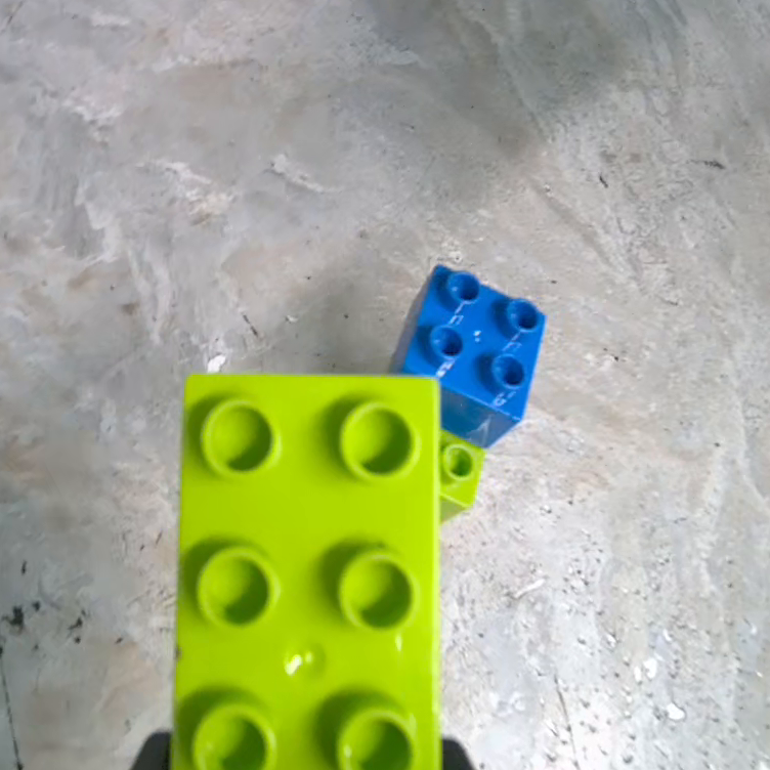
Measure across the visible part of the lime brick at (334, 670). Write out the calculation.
Physical size ≈ 3.1 cm
Edges: (176, 669), (438, 672)
Apparent size = √((438 - 176)² + (672 - 669)²) = 262 px
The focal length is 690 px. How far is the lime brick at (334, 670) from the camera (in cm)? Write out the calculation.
Depth = focal length · physical size / apparent size = 690 · 3.1 / 262 = 8.2 cm
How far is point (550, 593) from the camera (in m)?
0.213
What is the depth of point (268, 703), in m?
0.081
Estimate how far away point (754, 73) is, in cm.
33.2
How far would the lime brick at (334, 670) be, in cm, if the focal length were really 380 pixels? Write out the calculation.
Depth = focal length · physical size / apparent size = 380 · 3.1 / 262 = 4.5 cm
